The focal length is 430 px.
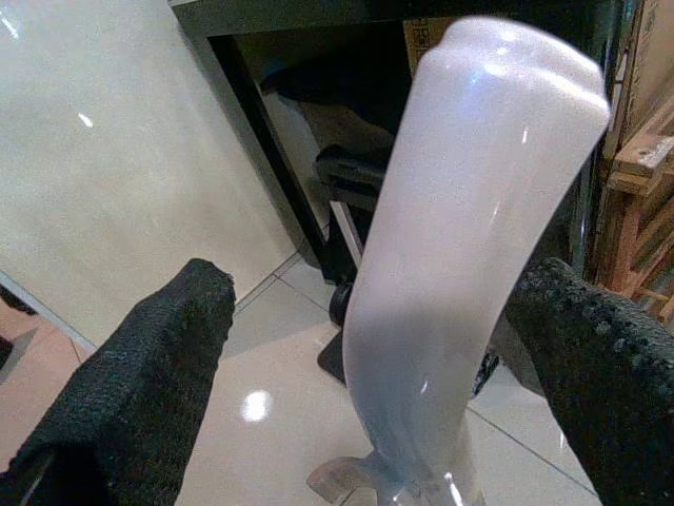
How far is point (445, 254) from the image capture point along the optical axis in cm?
7.2

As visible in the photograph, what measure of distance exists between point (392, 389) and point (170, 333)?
0.155 feet

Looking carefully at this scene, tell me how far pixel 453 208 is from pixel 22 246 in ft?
3.199

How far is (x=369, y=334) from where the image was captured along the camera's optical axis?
0.086 metres

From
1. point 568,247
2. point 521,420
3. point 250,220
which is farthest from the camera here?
point 250,220

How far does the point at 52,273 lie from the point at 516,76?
3.298 feet

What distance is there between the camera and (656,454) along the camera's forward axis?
61 millimetres

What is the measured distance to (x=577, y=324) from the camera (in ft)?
0.250

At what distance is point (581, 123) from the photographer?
0.227ft

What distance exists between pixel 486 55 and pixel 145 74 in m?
0.930

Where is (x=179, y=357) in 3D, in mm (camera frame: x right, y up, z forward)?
(-27, -18, 72)

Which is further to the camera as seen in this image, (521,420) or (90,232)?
(90,232)

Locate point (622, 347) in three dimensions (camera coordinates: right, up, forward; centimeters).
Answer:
(4.5, -1.5, 6.6)

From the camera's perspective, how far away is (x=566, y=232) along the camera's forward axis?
1.572 ft

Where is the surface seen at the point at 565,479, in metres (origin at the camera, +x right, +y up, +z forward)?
(0.355, -0.354, 0.660)

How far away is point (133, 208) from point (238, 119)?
296 millimetres

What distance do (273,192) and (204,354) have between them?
1.019 m

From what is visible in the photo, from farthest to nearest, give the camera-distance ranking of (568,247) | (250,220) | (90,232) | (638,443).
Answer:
(250,220)
(90,232)
(568,247)
(638,443)

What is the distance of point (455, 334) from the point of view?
8.1 centimetres

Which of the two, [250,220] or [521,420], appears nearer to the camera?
[521,420]

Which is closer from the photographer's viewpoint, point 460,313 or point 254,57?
point 460,313

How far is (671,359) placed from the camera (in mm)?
60

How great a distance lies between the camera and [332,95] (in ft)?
2.657
